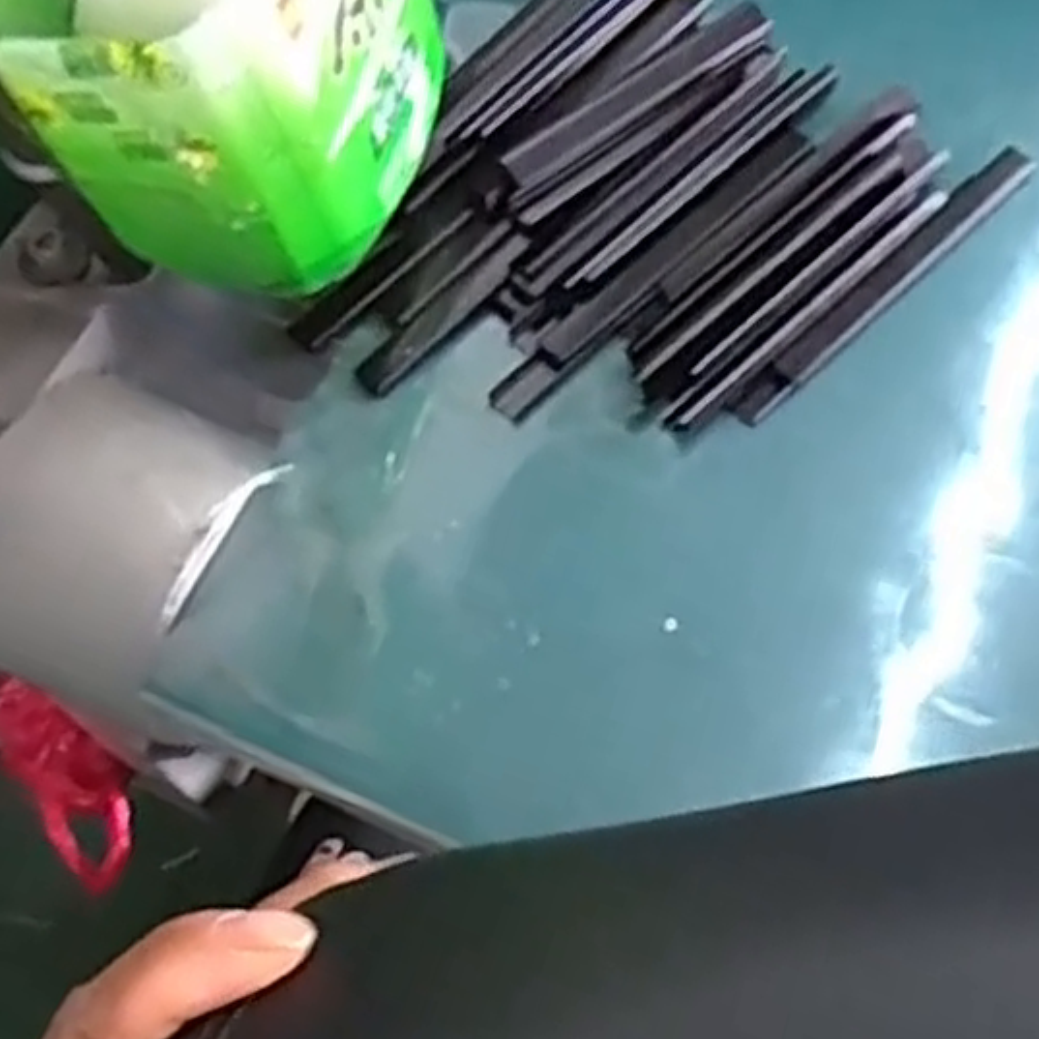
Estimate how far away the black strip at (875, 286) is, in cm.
38.2
